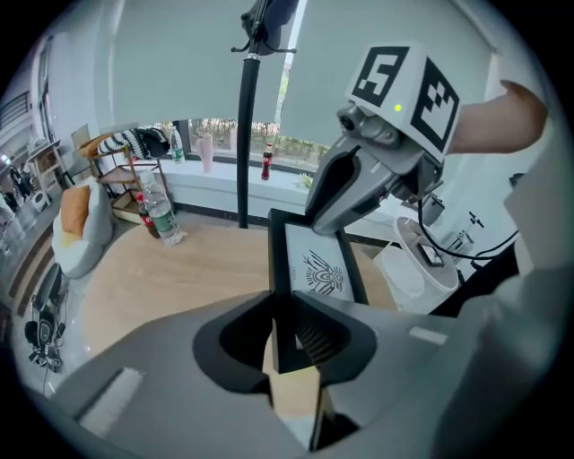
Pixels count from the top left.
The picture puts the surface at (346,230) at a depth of 1162 mm.
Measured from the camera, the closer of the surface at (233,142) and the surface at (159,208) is the surface at (159,208).
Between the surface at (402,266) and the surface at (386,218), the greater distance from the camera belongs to the surface at (386,218).
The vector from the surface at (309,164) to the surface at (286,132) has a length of 398 mm.
